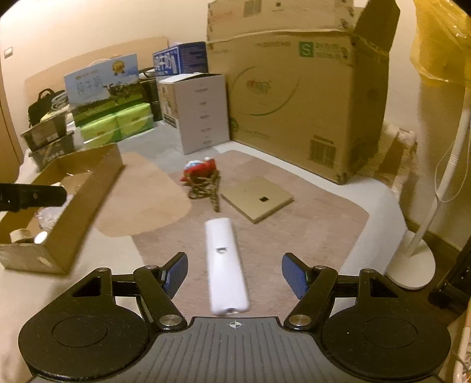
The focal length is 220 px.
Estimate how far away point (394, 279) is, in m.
0.650
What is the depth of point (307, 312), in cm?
6.1
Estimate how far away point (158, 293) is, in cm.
7.2
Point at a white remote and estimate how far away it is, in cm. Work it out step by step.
Position in the image: (225, 265)
Edges: (207, 268), (240, 264)
Apparent size = √((240 - 207)² + (268 - 264)²) = 33 px
Physical size ≈ 4.0 cm
Depth = focal length × physical size / apparent size = 220 × 4.0 / 33 = 26.7 cm
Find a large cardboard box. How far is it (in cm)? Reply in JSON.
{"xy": [294, 103], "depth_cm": 37.1}
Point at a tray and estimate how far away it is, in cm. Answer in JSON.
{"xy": [88, 191], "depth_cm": 33.8}
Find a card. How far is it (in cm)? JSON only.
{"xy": [259, 199], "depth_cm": 35.4}
